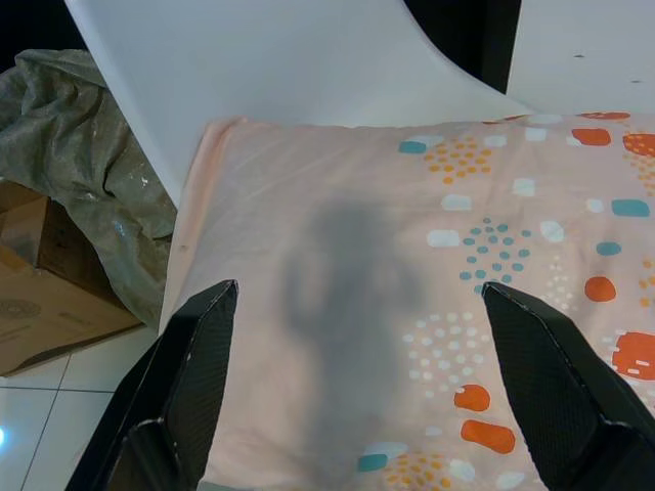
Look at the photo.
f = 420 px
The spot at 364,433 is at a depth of 327 millimetres.
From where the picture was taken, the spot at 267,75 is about 526 millimetres away.
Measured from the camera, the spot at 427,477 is 340 millimetres away.
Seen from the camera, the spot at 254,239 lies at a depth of 387 millimetres.
